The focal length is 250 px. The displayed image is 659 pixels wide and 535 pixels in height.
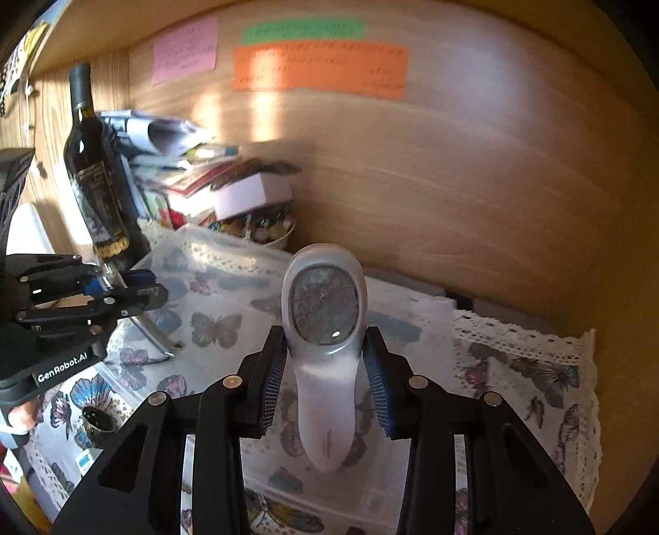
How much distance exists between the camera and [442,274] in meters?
0.305

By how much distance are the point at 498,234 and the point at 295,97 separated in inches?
11.03

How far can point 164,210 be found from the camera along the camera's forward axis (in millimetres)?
253

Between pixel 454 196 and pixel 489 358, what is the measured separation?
0.178 meters

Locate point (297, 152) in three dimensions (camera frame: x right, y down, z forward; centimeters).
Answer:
(-3.0, -14.3, 27.8)

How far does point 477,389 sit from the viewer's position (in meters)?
0.189

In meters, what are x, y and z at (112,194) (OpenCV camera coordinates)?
(-0.235, -0.088, 0.201)

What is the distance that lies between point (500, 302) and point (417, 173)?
0.212 meters

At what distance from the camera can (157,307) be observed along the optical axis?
14.8cm

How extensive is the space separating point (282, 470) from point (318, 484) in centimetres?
2.7

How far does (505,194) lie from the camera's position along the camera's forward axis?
0.214 metres

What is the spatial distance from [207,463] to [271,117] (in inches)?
12.49

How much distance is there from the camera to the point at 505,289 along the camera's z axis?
0.276 meters

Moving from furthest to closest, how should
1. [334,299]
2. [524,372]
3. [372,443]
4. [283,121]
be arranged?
[283,121] → [524,372] → [372,443] → [334,299]

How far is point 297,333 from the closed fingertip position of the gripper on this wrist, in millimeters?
28

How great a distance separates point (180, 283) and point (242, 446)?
0.625 feet

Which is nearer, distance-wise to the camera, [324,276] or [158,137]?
[324,276]

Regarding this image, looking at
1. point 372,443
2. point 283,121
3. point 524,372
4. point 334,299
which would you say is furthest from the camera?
point 283,121

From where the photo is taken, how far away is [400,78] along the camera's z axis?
186mm

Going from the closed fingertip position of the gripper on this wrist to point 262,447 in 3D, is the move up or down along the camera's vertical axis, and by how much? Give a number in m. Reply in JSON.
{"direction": "down", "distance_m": 0.091}

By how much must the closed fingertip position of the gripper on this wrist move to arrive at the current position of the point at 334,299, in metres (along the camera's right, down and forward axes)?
(0.003, -0.025, -0.025)

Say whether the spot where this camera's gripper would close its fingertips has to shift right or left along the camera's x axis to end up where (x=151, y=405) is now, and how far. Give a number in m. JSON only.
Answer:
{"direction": "left", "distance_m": 0.055}

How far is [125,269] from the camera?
0.825 feet

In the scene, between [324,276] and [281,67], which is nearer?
[324,276]

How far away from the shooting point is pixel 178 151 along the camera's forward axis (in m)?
0.249

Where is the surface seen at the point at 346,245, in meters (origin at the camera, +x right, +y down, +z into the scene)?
(0.031, -0.036, 0.334)

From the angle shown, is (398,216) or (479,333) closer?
(479,333)
